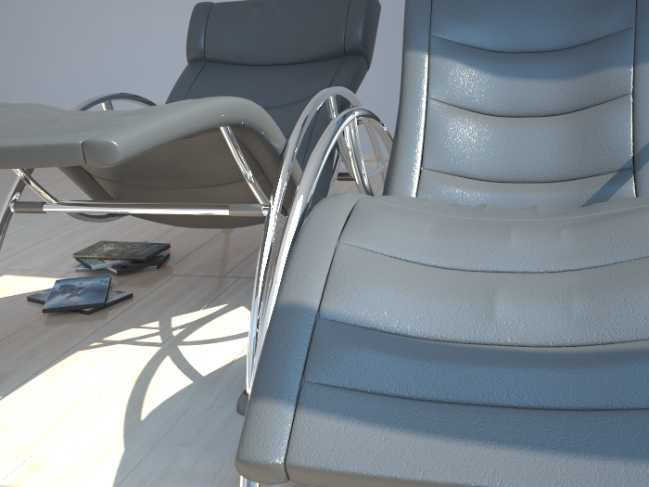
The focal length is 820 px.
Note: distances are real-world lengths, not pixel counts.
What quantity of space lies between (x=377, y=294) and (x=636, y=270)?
0.38 m

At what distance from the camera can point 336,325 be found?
1213mm

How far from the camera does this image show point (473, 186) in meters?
2.08

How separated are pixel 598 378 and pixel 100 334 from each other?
173 centimetres

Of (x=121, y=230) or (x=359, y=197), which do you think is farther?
(x=121, y=230)

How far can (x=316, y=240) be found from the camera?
1370mm

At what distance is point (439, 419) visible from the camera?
1.06m

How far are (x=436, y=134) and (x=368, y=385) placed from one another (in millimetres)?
1154

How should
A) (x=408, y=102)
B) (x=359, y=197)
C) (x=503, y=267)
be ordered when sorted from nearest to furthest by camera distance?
1. (x=503, y=267)
2. (x=359, y=197)
3. (x=408, y=102)

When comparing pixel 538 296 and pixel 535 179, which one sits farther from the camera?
pixel 535 179

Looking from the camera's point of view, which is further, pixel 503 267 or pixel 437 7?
pixel 437 7

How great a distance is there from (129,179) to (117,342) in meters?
0.47

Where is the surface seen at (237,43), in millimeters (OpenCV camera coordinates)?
(-333, -770, 3172)

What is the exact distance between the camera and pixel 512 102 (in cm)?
216

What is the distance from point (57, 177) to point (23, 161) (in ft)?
12.3

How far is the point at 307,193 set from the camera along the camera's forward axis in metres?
1.55

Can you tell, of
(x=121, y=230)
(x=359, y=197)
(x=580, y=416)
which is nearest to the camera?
(x=580, y=416)

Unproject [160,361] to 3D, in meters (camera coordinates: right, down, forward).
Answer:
(-0.44, 0.32, 2.23)

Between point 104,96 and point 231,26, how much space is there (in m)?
0.72

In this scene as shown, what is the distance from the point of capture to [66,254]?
132 inches

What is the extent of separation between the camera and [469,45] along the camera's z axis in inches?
88.6

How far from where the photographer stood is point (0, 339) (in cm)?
246

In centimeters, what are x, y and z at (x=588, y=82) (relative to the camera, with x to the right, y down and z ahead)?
(68, -42, 211)
